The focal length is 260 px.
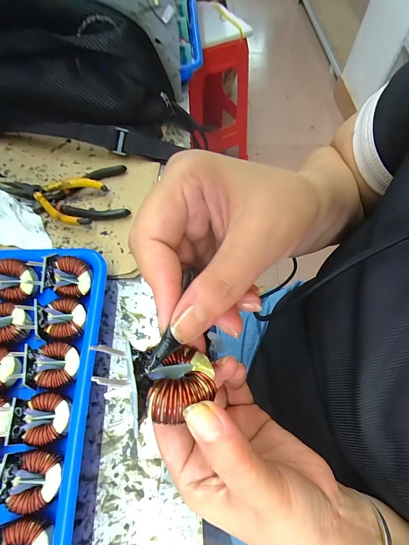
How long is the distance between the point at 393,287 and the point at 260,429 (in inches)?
4.98

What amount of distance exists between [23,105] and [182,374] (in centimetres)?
43.9

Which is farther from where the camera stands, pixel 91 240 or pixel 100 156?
pixel 100 156

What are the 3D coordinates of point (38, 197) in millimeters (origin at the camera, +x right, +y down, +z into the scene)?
(-194, -77, 340)

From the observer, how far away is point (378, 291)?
0.173 m

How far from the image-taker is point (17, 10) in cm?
39.8

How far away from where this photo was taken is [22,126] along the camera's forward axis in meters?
0.413

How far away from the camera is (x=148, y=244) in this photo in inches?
4.60

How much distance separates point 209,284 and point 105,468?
195 mm

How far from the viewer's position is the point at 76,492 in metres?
0.182

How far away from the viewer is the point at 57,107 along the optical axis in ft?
1.295

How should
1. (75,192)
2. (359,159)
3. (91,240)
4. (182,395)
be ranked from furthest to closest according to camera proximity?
(75,192) > (91,240) > (359,159) > (182,395)

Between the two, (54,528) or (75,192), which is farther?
(75,192)

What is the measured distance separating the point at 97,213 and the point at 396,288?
309 mm

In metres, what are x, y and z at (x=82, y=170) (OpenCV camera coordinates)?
(-0.159, -0.123, 0.389)

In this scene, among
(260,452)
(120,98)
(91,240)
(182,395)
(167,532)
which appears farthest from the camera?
(120,98)

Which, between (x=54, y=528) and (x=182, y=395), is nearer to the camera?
(x=182, y=395)

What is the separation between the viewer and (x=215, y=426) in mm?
97

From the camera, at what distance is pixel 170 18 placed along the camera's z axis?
1.309 feet

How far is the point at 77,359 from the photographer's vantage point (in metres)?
0.228

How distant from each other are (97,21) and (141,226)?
0.407 meters

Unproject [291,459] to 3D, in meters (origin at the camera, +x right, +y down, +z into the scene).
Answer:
(0.053, 0.116, 0.138)

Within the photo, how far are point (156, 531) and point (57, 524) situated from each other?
73mm
